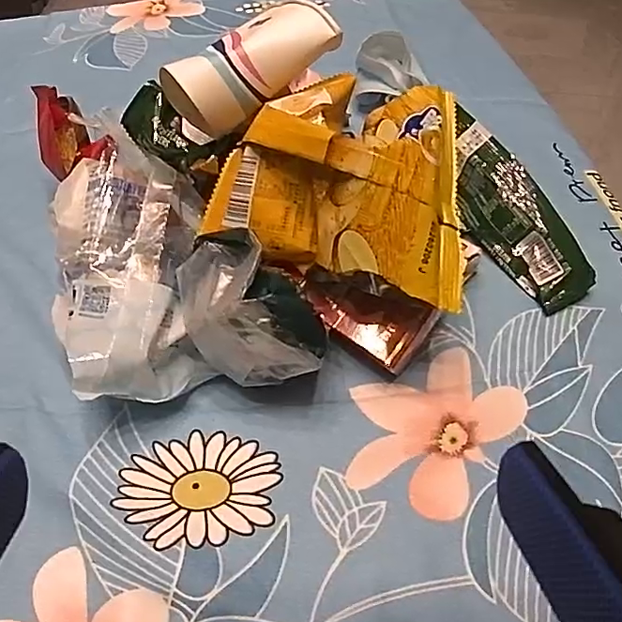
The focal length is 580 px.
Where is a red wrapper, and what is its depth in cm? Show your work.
Location: (377, 325)
Edges: (306, 283), (423, 346)
Size in pixels = sqrt((423 - 306)^2 + (346 - 283)^2) = 133 px
Actual size ≈ 6.7 cm
Distance from the camera = focal length * actual size / size in pixels = 580 * 6.7 / 133 = 29.2 cm
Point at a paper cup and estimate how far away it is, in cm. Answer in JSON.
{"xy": [251, 65], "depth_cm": 28.4}
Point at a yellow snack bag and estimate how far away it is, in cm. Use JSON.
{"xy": [356, 192], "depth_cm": 23.7}
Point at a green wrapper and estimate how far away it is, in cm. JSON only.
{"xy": [511, 203], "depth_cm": 31.4}
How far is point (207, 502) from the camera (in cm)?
24.4
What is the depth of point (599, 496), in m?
0.228
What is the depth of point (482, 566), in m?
0.215
